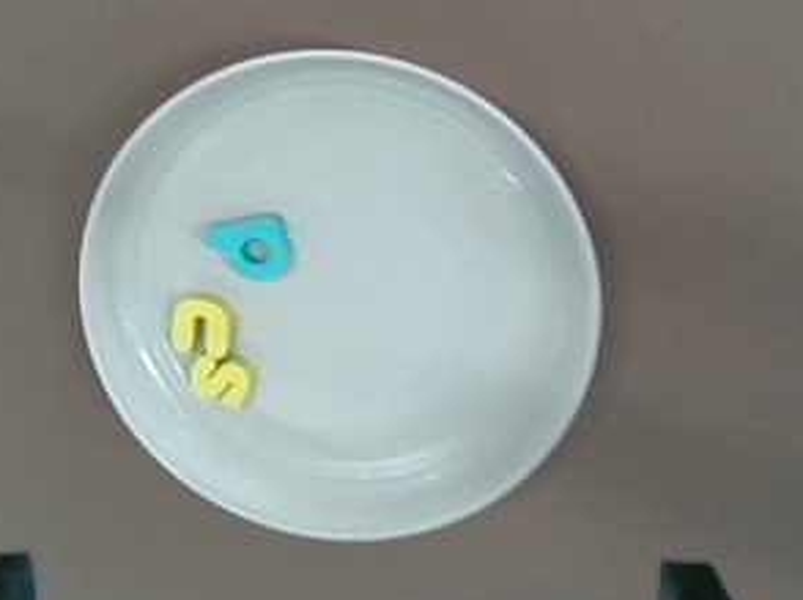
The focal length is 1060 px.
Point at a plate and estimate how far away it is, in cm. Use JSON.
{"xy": [404, 283], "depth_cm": 41.7}
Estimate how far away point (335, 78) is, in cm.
38.9
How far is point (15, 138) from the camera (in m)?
0.416
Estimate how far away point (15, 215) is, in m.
0.425
